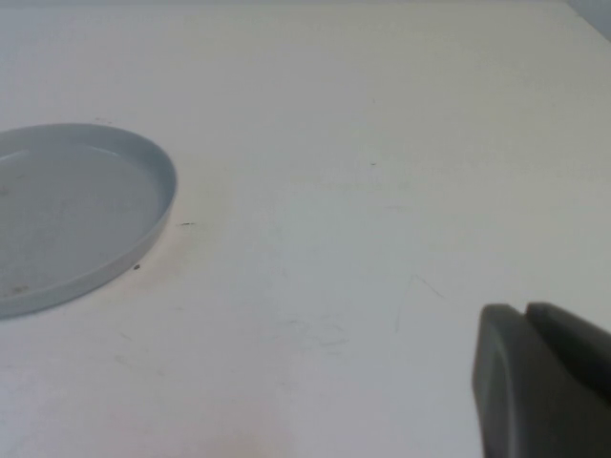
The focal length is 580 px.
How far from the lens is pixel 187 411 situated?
0.913 feet

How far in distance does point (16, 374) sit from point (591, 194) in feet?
1.280

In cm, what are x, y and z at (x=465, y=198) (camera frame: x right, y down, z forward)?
(11.6, -3.1, 41.7)

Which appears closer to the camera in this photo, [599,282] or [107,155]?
[599,282]

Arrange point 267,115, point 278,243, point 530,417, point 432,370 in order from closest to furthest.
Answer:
1. point 530,417
2. point 432,370
3. point 278,243
4. point 267,115

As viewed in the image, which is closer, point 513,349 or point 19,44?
point 513,349

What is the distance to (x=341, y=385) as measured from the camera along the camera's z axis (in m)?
0.292

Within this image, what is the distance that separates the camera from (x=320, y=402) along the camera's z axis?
0.284 metres

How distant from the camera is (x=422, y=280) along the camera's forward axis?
351 millimetres

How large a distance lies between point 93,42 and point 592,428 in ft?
2.131

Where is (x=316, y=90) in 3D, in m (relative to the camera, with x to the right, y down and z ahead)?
(0.012, -0.143, 0.547)

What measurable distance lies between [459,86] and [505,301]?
28.9 cm

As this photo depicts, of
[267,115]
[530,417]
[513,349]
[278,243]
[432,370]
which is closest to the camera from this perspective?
[530,417]

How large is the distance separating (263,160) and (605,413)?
0.391 meters

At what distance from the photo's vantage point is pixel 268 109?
1.688 ft

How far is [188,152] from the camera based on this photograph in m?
0.458

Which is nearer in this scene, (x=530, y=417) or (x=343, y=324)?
(x=530, y=417)

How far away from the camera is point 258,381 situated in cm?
29.3

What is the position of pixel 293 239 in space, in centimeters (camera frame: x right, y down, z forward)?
(-0.7, -0.1, 37.8)

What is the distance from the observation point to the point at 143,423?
0.896ft

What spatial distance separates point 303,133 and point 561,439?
43.3 centimetres

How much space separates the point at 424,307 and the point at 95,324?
18.4 centimetres

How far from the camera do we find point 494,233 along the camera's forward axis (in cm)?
38.7
